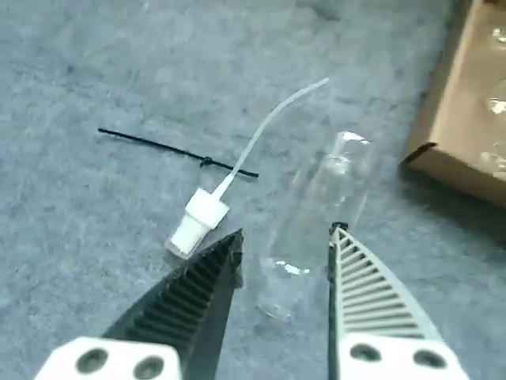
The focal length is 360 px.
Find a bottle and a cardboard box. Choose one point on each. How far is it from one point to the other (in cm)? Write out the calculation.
Bottle: pixel (327, 194), depth ≈ 23.0 cm
Cardboard box: pixel (455, 128), depth ≈ 23.6 cm
Offset across the image ≈ 9.5 cm
Depth offset = 23.6 - 23.0 = 0.6 cm
Distance = sqrt(offset across the image^2 + depth offset^2) = sqrt(9.5^2 + 0.6^2) = 9.5 cm
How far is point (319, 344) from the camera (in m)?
0.210
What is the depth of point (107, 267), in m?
0.223
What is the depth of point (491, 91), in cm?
24.2
